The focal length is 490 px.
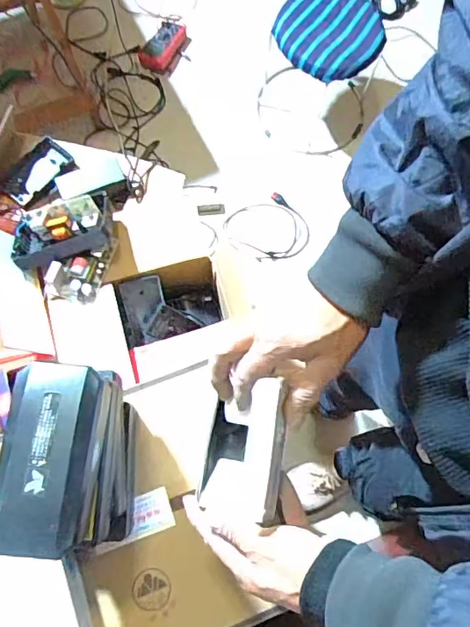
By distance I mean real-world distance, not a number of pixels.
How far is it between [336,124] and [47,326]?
109.8 cm

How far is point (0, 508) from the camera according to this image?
41.9 centimetres

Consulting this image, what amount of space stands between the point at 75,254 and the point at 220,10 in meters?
1.134

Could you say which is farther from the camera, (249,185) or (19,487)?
(249,185)

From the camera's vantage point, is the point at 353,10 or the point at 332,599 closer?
the point at 332,599

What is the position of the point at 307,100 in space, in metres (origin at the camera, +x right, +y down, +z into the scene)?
(0.230, -0.682, 1.581)

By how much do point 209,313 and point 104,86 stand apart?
780 millimetres

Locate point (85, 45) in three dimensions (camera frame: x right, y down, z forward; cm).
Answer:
(-46.5, -83.6, 153.7)

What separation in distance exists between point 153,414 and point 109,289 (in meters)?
0.471

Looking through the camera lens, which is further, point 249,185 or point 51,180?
point 249,185

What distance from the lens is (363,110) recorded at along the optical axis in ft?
5.283

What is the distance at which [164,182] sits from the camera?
3.899ft

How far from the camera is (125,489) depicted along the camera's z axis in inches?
22.79

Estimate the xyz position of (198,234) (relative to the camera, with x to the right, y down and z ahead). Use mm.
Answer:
(-103, -227, 1410)

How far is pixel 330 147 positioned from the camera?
1.547 metres

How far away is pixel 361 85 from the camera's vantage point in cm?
161.8

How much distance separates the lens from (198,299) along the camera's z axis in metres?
1.206

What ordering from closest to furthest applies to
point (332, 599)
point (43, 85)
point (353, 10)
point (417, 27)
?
1. point (332, 599)
2. point (353, 10)
3. point (43, 85)
4. point (417, 27)

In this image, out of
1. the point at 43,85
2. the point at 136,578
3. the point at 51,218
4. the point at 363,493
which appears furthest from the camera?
the point at 43,85

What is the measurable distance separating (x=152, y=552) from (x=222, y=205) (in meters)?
1.028

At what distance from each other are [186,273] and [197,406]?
1.606 feet

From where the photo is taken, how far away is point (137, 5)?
5.368 ft

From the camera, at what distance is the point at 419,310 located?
433 millimetres
